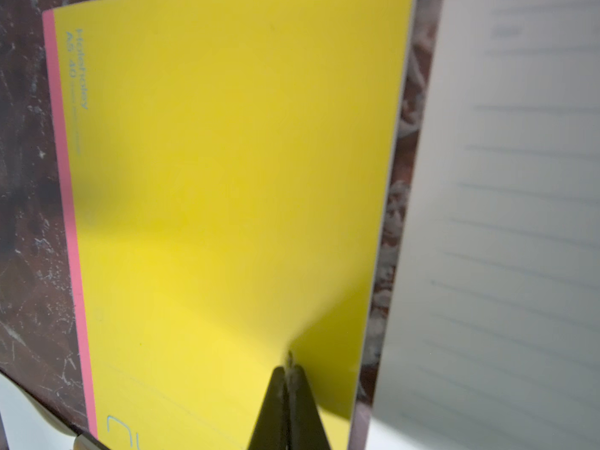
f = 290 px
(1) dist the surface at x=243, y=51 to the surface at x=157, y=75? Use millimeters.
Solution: Roughly 39 mm.
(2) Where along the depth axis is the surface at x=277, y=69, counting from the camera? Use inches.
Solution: 3.2 in, roughly.
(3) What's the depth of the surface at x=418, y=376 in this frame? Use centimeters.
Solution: I'd say 8.4 cm.
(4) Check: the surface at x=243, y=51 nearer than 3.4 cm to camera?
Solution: nope
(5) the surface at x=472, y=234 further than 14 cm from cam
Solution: nope
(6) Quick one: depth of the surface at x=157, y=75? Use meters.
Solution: About 0.102 m from the camera.
